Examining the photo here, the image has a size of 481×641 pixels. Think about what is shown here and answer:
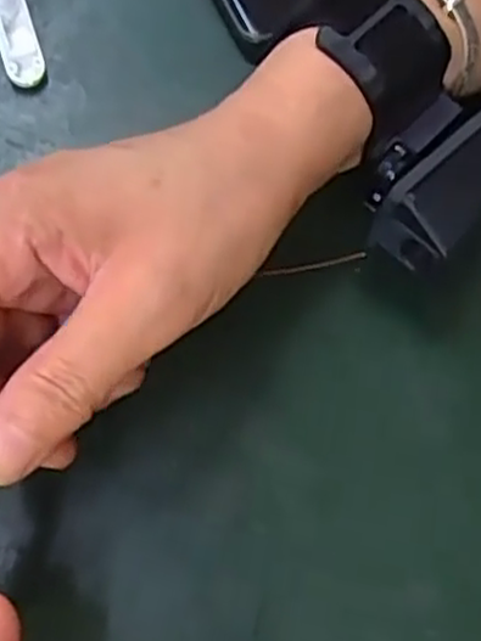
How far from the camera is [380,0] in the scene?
25.6cm

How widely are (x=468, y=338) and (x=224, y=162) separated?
0.379 feet

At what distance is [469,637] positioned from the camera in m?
0.268

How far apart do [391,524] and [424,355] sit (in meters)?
0.057

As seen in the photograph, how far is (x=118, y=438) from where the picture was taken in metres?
0.277

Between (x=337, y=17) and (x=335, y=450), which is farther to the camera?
(x=335, y=450)

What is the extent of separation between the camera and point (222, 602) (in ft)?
0.882

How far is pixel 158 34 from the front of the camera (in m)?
0.326

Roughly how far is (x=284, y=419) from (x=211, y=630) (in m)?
0.068

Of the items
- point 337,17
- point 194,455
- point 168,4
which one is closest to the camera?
point 337,17

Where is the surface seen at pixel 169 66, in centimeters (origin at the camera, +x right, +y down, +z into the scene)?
(-2.7, -9.7, 32.1)

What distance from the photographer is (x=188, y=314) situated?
8.79 inches

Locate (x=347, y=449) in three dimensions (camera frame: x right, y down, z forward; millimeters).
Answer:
(34, 41, 283)

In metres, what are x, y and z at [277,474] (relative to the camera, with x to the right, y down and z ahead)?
(0.012, 0.049, 0.280)

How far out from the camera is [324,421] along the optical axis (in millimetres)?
285

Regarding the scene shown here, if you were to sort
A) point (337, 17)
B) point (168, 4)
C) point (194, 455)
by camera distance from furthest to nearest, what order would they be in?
point (168, 4) → point (194, 455) → point (337, 17)

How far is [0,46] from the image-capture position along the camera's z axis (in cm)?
31.7

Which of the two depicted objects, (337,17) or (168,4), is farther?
(168,4)

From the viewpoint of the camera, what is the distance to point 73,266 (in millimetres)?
227

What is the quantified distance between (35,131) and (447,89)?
0.147 m

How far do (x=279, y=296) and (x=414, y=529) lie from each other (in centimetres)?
8.7

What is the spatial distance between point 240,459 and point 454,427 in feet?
0.234

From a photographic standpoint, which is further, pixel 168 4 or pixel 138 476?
pixel 168 4
